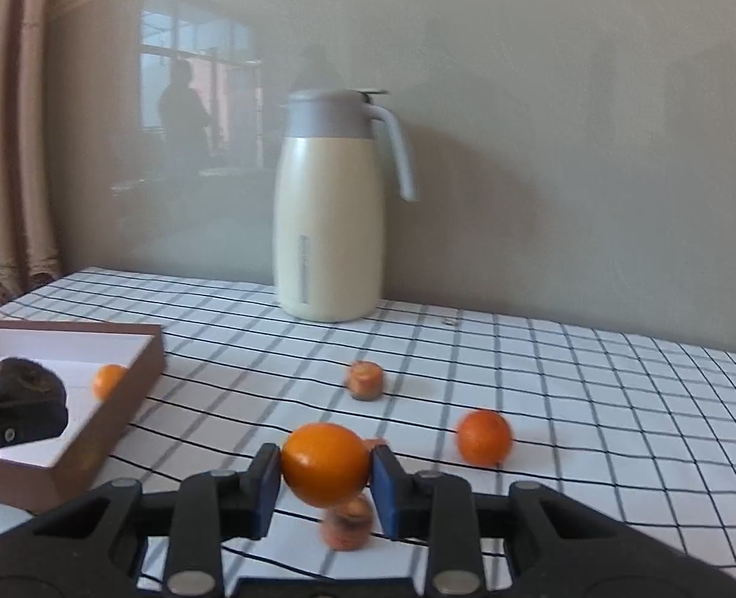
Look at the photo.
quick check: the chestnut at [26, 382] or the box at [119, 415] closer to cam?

the chestnut

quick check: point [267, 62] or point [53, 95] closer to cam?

point [267, 62]

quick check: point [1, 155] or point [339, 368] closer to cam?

point [339, 368]

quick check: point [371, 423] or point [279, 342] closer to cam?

point [371, 423]

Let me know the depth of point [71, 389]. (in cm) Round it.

35 centimetres

